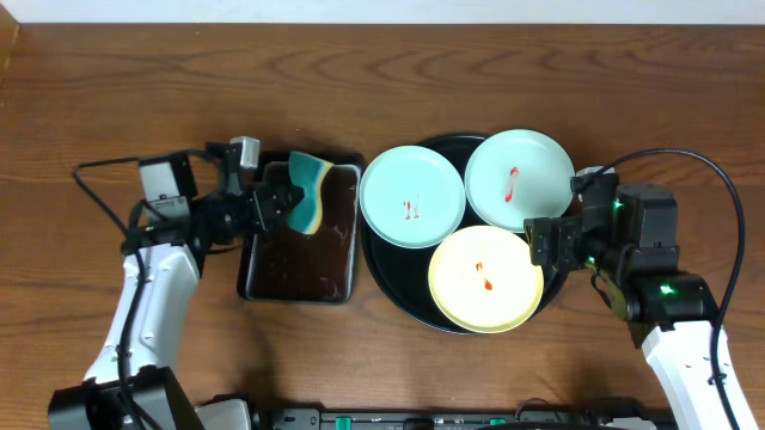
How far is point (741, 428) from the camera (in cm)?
45.2
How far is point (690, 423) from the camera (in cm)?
48.1
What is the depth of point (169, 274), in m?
0.541
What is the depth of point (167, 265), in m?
0.551
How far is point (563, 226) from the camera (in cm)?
68.3
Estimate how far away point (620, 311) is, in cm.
56.0
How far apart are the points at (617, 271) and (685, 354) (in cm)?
13.4
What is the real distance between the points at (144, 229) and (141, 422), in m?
0.251
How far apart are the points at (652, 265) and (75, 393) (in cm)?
55.2
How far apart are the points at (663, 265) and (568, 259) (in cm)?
13.7
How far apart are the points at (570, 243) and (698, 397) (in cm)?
25.5
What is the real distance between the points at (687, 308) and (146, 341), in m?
0.498
